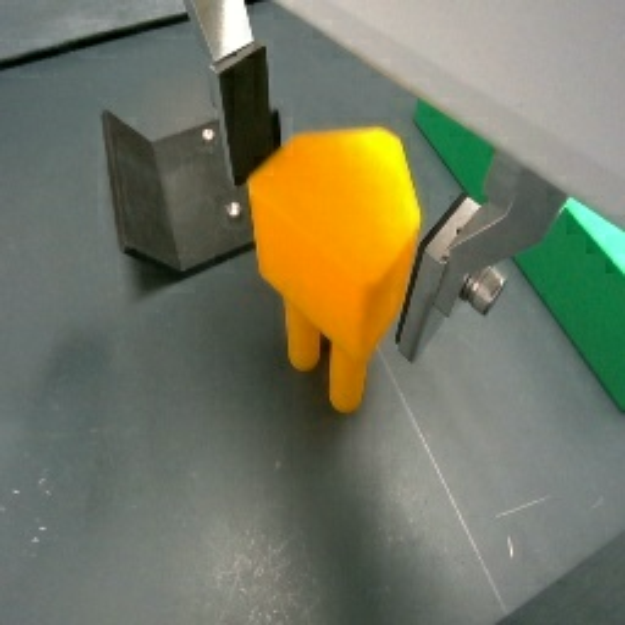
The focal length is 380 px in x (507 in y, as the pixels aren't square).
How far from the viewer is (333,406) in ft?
0.709

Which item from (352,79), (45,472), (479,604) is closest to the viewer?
(479,604)

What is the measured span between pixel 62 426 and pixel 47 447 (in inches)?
0.42

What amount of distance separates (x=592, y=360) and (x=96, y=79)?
0.457 meters

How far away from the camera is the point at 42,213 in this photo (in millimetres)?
295

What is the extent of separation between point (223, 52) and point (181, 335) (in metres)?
0.137

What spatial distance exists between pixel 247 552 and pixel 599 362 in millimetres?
210

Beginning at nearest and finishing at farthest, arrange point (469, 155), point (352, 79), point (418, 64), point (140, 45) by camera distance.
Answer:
point (418, 64), point (469, 155), point (352, 79), point (140, 45)

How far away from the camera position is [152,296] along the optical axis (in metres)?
0.255

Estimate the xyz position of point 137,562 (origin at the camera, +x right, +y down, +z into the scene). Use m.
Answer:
(-0.081, 0.091, 0.182)

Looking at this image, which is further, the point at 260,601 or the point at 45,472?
the point at 45,472

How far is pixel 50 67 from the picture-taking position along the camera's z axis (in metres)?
0.396

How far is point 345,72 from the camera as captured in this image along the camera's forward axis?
37.6 cm

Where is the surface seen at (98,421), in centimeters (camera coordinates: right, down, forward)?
(-11.8, 4.7, 21.6)

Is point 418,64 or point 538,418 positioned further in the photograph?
point 538,418

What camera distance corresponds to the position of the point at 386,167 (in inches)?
6.00

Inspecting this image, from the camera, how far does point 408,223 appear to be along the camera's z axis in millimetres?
138

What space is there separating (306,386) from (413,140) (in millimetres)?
198

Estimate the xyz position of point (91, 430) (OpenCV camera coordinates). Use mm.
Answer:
(-121, 50, 213)

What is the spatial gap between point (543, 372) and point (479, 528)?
0.085 meters

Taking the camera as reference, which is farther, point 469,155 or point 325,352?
point 469,155

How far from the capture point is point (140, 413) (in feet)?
0.713

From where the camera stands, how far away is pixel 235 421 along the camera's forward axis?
0.701 feet
